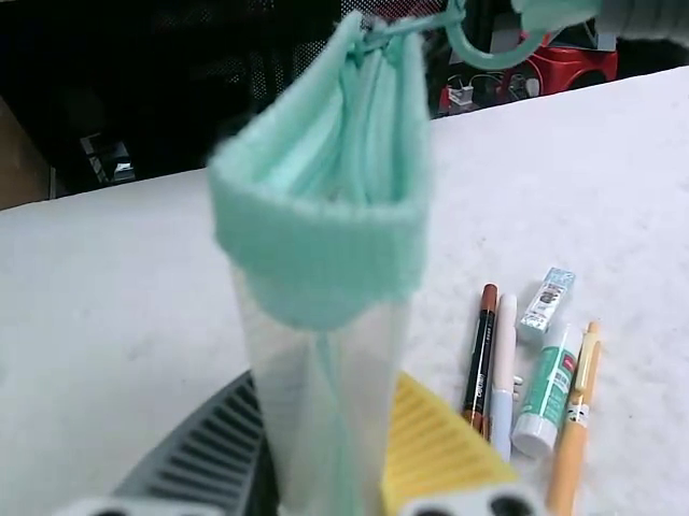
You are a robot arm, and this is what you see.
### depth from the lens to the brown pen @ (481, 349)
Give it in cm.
about 29.1 centimetres

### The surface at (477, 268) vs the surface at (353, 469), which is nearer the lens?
the surface at (353, 469)

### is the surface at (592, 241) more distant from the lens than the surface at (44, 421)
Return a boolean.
true

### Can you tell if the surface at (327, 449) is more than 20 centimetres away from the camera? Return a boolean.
false

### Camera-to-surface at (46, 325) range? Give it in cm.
about 33.4 centimetres

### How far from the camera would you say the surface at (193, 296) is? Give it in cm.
about 34.6 centimetres

